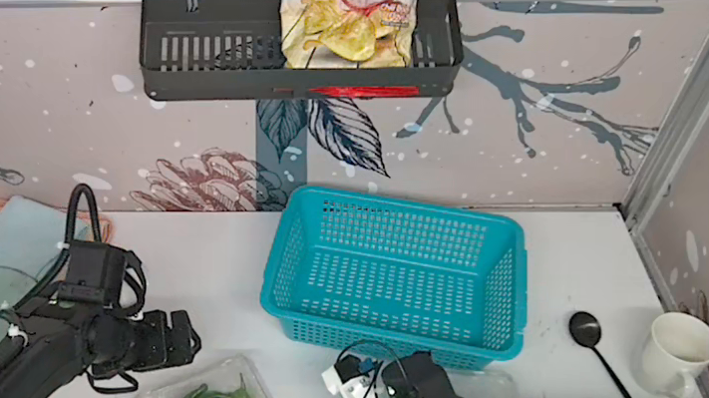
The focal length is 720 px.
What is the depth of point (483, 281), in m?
1.124
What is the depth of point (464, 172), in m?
1.215
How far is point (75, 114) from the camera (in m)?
1.118
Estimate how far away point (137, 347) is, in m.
0.827
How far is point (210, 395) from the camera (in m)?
0.970
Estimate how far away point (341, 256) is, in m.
1.165
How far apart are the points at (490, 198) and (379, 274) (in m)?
0.272
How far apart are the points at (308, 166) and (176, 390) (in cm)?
46.2
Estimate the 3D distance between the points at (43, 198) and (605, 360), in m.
0.915
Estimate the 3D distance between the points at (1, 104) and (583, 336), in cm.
93.5
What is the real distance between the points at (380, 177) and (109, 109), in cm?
46.0
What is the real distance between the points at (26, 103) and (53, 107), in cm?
4.0
